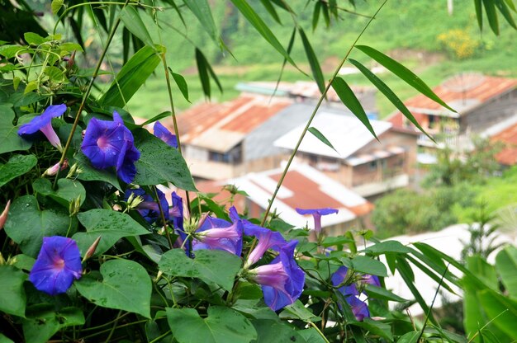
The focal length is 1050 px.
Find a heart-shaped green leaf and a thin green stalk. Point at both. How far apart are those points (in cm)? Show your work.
Heart-shaped green leaf: at (202, 265), depth ≈ 146.1 cm
Thin green stalk: at (174, 117), depth ≈ 148.5 cm
Gap in the image plane ≈ 21.3 cm
Depth gap = 148.5 - 146.1 = 2.4 cm
Total distance = √(gap in the image plane² + depth gap²) = √(21.3² + 2.4²) = 21.4 cm
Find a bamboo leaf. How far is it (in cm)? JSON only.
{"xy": [403, 73], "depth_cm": 152.0}
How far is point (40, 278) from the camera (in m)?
1.451
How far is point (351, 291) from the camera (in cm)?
152.4
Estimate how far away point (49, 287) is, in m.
1.451
